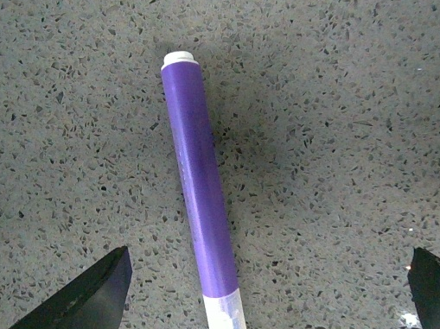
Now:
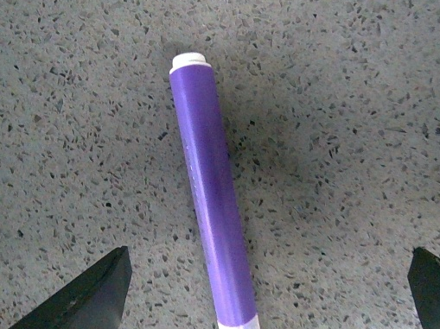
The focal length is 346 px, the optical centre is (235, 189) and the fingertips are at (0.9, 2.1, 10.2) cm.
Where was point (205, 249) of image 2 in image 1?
[192, 228]
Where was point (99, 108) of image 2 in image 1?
[97, 100]
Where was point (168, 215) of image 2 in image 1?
[158, 198]
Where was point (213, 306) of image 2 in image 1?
[199, 282]
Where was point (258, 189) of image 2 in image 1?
[240, 175]
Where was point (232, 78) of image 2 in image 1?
[217, 75]
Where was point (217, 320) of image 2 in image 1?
[202, 294]
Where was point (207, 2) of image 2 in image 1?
[195, 7]
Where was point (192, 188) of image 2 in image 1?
[180, 173]
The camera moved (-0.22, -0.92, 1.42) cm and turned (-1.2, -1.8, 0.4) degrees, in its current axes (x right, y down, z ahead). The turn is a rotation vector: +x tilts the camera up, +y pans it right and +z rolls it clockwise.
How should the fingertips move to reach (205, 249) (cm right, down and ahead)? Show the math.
Same point in image 1: (192, 228)
Lens distortion: small
With the camera's turn undone = (192, 228) rotated by (1.2, 1.8, -0.4) degrees = (203, 221)
Parallax in y = 221 - 249 = -28 px
Pixels from centre = 221 - 189 = 32 px
Depth = (focal length × move down - pixels from centre × move ahead) / parallax = (346 × (-0.92) - 32 × 1.42) / (-28) = (-318.32 - 45.44) / (-28) = -363.76 / (-28) = 13.0 cm
Right of the camera = (x - centre x) × depth / focal length = (205 - 235) × 13.0 / 346 = -1.1 cm
Down from the camera = (y - centre y) × depth / focal length = (249 - 189) × 13.0 / 346 = 2.3 cm
Offset = (right, down, depth) - fingertips = (-1.1, 2.3, 13.0) - (0.9, 2.1, 10.2) = (-2.0, 0.2, 2.8) cm
Is that point where the fingertips would close? no
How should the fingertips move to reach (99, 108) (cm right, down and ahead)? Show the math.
Same point in image 1: (97, 100)
Lens distortion: small
With the camera's turn undone = (97, 100) rotated by (1.2, 1.8, -0.4) degrees = (108, 94)
Parallax in y = 94 - 108 = -14 px
Pixels from centre = 94 - 189 = -95 px
Depth = (focal length × move down - pixels from centre × move ahead) / parallax = (346 × (-0.92) - (-95) × 1.42) / (-14) = (-318.32 - (-134.9)) / (-14) = -183.42 / (-14) = 13.1 cm
Right of the camera = (x - centre x) × depth / focal length = (99 - 235) × 13.1 / 346 = -5.1 cm
Down from the camera = (y - centre y) × depth / focal length = (108 - 189) × 13.1 / 346 = -3.1 cm
Offset = (right, down, depth) - fingertips = (-5.1, -3.1, 13.1) - (0.9, 2.1, 10.2) = (-6.0, -5.2, 2.9) cm
Is that point where the fingertips would close? no
